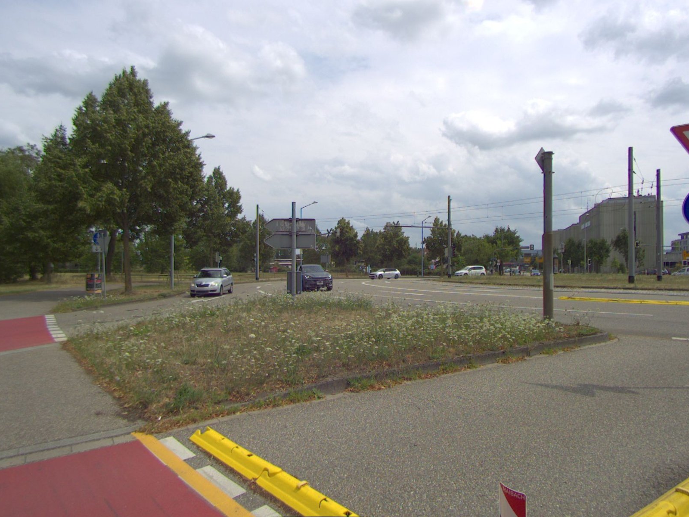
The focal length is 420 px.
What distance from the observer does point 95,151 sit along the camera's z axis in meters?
20.0

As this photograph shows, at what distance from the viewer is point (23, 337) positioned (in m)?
8.41

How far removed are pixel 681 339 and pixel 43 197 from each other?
25945 millimetres

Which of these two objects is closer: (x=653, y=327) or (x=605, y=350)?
(x=605, y=350)

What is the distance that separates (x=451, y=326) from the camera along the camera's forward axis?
837 centimetres

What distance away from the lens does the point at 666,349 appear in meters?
7.44

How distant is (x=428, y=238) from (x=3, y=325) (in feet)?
232

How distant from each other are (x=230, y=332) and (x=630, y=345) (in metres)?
7.36

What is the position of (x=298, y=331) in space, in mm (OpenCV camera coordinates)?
(-910, 1379, 8217)

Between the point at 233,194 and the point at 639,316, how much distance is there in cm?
3664

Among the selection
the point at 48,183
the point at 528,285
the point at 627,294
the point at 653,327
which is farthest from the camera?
the point at 528,285

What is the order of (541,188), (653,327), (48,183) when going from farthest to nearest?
1. (48,183)
2. (653,327)
3. (541,188)

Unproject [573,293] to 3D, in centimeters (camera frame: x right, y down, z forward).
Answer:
(921, 137, 1753)

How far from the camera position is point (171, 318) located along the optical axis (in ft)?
29.7

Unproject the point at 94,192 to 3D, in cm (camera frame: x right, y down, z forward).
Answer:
(-1173, -297, 1938)

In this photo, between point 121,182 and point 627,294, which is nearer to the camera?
point 627,294

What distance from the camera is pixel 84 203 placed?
61.2ft

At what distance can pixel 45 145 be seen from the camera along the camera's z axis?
1960 cm

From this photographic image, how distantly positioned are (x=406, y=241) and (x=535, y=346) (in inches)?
2702

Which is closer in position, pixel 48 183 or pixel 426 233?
pixel 48 183

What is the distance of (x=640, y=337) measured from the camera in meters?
8.64

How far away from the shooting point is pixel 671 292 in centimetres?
1864

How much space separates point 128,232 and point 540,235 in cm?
2330
